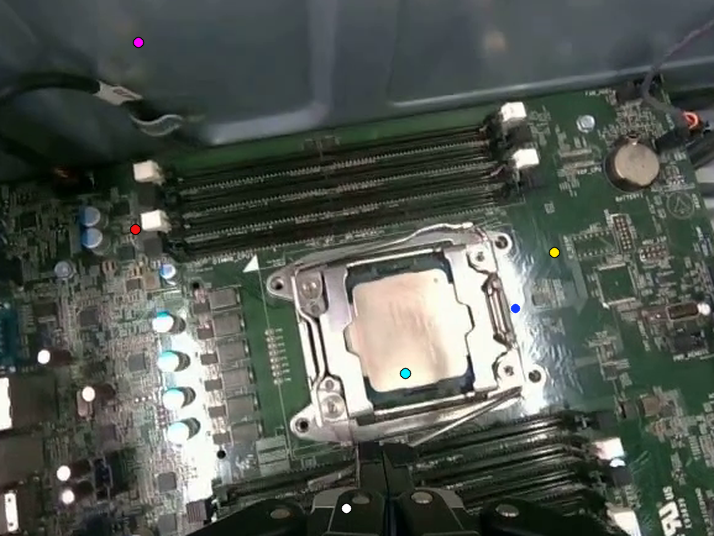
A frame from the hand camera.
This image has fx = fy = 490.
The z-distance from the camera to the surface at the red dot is 198 millimeters.
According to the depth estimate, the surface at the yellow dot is 207 millimeters from the camera.
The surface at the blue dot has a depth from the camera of 201 millimeters.
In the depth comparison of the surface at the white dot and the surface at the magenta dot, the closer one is the surface at the white dot.
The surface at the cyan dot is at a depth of 186 millimeters.
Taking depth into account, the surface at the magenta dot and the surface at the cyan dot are 142 millimeters apart.
